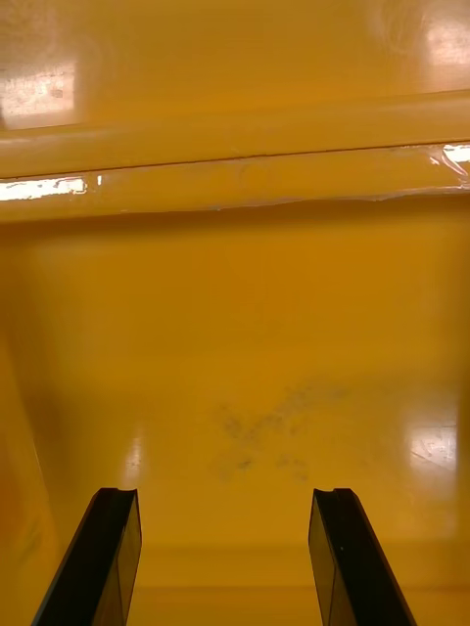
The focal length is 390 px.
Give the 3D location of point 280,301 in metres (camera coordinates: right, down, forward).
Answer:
(0.030, -0.006, 0.214)

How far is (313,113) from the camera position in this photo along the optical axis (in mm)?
127

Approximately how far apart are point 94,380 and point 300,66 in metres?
0.202

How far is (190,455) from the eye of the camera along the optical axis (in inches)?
9.72

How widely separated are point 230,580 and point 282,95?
12.42 inches

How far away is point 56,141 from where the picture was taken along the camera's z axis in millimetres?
132

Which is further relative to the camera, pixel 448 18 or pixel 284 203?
pixel 448 18

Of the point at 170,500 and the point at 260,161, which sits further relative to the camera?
the point at 170,500

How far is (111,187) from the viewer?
0.446 ft

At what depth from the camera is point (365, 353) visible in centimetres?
22.1

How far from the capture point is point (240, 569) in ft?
0.904

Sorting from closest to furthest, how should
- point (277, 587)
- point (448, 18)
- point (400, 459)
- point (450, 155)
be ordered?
point (450, 155), point (448, 18), point (400, 459), point (277, 587)

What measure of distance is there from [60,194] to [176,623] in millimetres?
287

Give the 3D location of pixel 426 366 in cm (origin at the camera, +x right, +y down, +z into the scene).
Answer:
(11.5, 3.1, 22.2)

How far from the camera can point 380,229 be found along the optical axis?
0.200 meters

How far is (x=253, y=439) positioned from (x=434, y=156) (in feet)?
0.596

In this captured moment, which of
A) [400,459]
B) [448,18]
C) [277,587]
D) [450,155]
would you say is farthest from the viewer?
[277,587]

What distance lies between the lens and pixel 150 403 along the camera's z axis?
0.237m

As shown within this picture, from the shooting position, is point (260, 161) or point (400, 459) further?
point (400, 459)

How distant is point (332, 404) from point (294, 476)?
0.057m

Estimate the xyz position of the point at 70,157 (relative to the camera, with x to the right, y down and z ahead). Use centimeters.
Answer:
(-5.4, -5.4, 13.4)

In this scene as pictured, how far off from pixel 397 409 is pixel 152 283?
0.162m

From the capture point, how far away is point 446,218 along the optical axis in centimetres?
19.7
